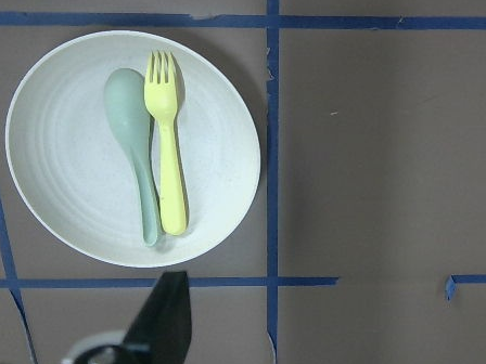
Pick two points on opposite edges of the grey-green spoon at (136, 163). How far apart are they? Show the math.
Physical size ~ 15.0 cm
Edges: (120, 70), (150, 245)
Size in the image = sqrt((150 - 120)**2 + (245 - 70)**2) = 178 px
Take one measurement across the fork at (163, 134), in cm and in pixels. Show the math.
Physical size ~ 15.4 cm
Edges: (157, 51), (171, 233)
Size in the image = sqrt((171 - 157)**2 + (233 - 51)**2) = 183 px
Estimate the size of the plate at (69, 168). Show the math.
Physical size ~ 19.9 cm
Edges: (7, 148), (258, 148)
Size in the image = 258 - 7 = 251 px
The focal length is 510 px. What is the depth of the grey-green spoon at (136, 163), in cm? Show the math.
Distance = focal length * physical size / size in the image = 510 * 15.0 / 178 = 43.0 cm
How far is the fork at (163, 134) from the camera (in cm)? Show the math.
Distance = focal length * physical size / size in the image = 510 * 15.4 / 183 = 42.9 cm
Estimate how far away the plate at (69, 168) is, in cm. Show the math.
Distance = focal length * physical size / size in the image = 510 * 19.9 / 251 = 40.4 cm
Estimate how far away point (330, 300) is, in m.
0.487
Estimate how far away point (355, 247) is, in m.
0.468
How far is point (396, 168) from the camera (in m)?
0.442
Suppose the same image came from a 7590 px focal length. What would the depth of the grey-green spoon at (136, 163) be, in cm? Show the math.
Distance = focal length * physical size / size in the image = 7590 * 15.0 / 178 = 639.6 cm
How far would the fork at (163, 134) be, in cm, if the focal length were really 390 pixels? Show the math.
Distance = focal length * physical size / size in the image = 390 * 15.4 / 183 = 32.8 cm
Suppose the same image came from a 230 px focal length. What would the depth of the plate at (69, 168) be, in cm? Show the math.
Distance = focal length * physical size / size in the image = 230 * 19.9 / 251 = 18.2 cm
